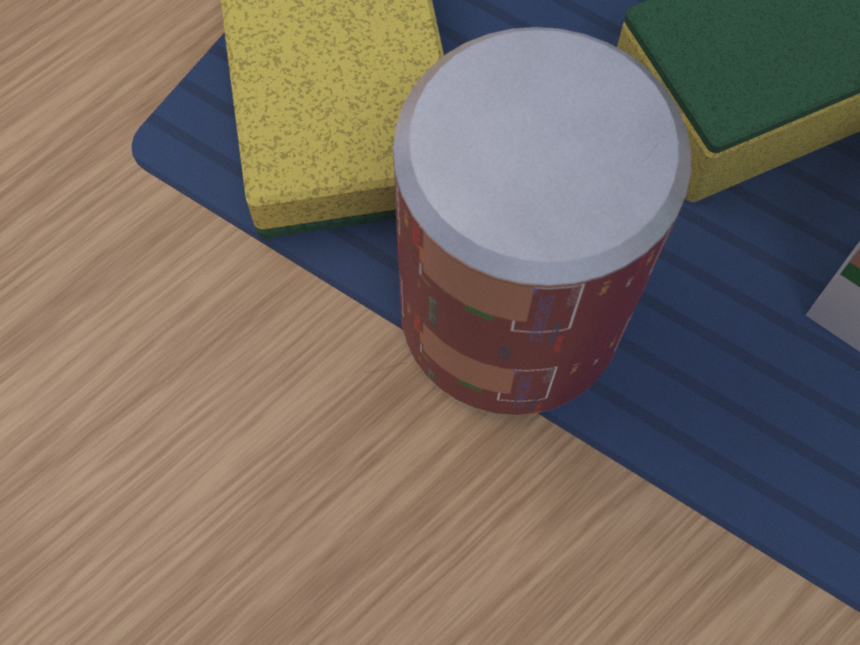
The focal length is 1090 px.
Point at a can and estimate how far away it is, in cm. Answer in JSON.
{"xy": [531, 212], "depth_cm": 25.9}
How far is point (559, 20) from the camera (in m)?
0.41
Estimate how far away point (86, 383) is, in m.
0.36
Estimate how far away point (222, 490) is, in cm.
34.5
